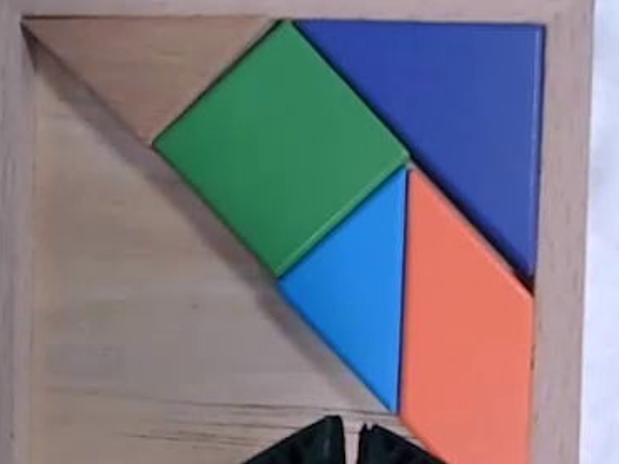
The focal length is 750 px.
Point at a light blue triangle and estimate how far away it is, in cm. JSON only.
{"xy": [352, 287], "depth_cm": 14.1}
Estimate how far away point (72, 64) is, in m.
0.143
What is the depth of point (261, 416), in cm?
15.0
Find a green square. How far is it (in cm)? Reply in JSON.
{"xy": [284, 146], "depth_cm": 14.1}
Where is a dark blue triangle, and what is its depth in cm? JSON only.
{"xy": [457, 105], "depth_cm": 14.1}
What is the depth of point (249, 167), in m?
0.141
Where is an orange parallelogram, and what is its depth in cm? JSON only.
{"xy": [469, 339], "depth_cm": 14.2}
